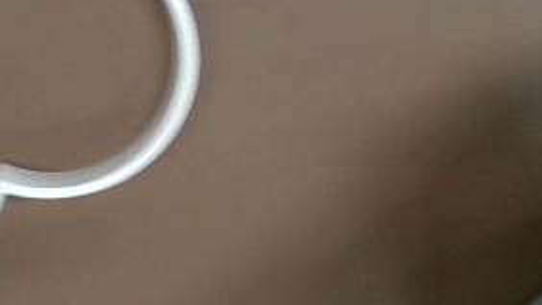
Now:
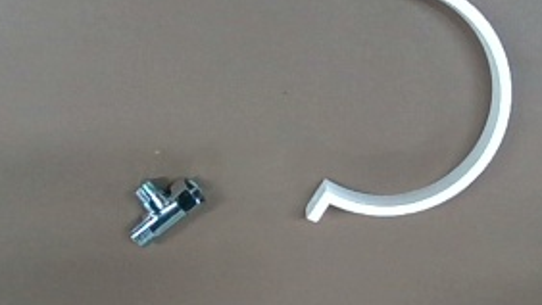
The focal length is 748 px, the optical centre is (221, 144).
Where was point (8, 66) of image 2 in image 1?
out of view
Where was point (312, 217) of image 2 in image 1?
out of view
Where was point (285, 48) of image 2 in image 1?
out of view
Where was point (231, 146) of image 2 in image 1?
out of view
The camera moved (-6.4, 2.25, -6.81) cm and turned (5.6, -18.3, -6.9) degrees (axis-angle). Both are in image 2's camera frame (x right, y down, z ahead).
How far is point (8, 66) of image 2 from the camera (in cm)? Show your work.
Same point in image 1: out of view, so can't triangulate
Estimated depth ~ 52.9 cm
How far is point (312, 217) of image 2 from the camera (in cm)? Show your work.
Same point in image 1: out of view, so can't triangulate
Estimated depth ~ 50.7 cm
